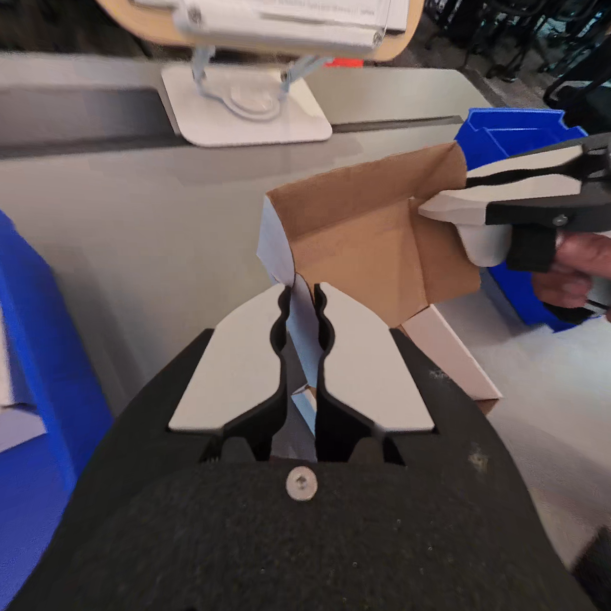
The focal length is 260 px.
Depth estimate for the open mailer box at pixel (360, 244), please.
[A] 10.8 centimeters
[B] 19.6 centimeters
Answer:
[B] 19.6 centimeters
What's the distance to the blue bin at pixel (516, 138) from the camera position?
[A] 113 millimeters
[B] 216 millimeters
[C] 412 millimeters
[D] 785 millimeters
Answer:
[C] 412 millimeters
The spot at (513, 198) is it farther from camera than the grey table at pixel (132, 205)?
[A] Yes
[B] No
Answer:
[B] No
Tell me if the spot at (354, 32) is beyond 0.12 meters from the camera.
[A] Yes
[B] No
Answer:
[A] Yes
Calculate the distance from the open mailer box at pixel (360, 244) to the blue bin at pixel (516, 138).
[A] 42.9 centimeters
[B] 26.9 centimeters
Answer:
[A] 42.9 centimeters
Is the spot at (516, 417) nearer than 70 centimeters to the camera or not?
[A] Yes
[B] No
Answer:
[A] Yes
